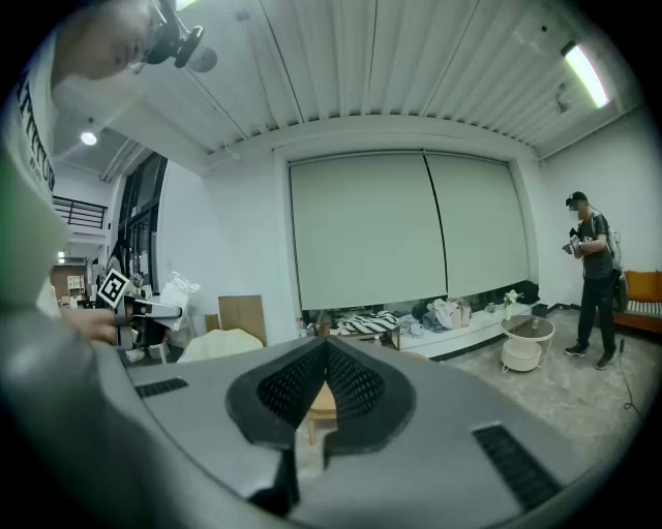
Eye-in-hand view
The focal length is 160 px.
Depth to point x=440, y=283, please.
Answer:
Approximately 161.1 centimeters.
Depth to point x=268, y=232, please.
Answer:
Approximately 163.5 centimeters.
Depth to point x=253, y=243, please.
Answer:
Approximately 165.8 centimeters.
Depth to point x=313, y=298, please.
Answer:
Approximately 177.4 centimeters.
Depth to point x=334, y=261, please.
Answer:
Approximately 174.7 centimeters.
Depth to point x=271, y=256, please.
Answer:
Approximately 163.0 centimeters.
